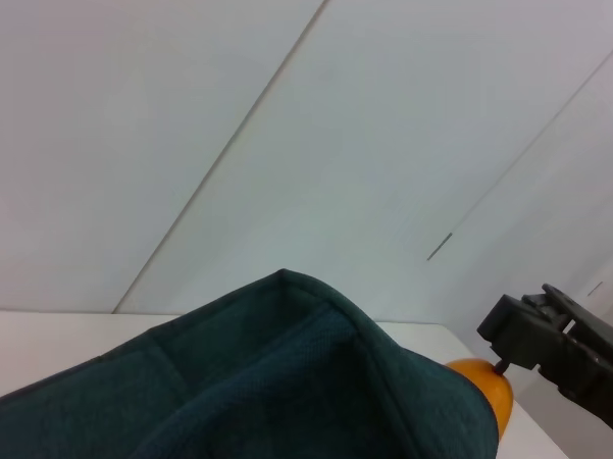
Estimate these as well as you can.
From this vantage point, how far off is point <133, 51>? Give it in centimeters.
32.2 centimeters

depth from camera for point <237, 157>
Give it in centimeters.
42.0 centimeters

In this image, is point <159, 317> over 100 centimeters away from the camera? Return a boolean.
false

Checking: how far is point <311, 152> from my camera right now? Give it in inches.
18.1 inches

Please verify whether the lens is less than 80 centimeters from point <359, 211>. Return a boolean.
true

